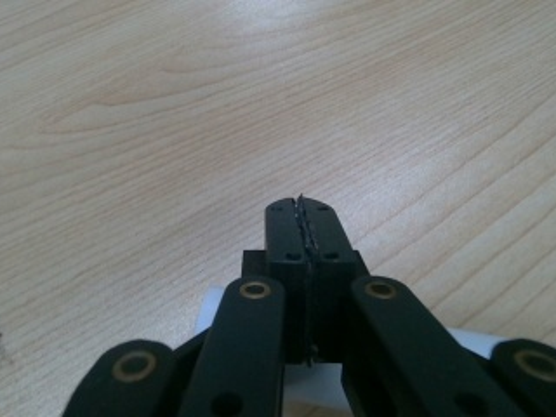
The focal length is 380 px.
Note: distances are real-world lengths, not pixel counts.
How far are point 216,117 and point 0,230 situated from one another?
86 mm

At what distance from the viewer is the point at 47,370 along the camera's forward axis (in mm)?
108

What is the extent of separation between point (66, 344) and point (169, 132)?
0.08 metres

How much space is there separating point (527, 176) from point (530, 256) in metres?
0.03

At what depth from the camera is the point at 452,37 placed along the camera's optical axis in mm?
167

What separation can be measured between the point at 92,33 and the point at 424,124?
0.14 metres

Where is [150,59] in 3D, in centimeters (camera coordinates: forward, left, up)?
(15.6, 5.4, 6.3)

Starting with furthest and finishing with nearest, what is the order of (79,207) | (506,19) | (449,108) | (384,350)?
(506,19)
(449,108)
(79,207)
(384,350)

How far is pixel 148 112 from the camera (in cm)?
14.6

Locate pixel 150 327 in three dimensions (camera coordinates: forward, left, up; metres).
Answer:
(0.114, 0.040, -0.037)

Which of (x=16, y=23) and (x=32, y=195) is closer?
(x=32, y=195)

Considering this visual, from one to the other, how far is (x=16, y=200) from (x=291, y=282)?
110mm

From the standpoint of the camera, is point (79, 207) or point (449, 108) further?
point (449, 108)

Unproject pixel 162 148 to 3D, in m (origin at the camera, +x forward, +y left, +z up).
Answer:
(0.139, 0.044, 0.023)

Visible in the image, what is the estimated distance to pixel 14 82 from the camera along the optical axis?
0.15m

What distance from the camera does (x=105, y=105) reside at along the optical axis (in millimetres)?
146

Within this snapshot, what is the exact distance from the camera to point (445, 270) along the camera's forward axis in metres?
0.13

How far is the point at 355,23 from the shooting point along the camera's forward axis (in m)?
0.17

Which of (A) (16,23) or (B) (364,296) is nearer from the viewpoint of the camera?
(B) (364,296)

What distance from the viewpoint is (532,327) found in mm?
120

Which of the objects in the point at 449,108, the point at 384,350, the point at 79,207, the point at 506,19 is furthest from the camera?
the point at 506,19

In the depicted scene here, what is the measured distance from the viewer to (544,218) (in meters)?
0.14

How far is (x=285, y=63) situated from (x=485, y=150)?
0.09 meters
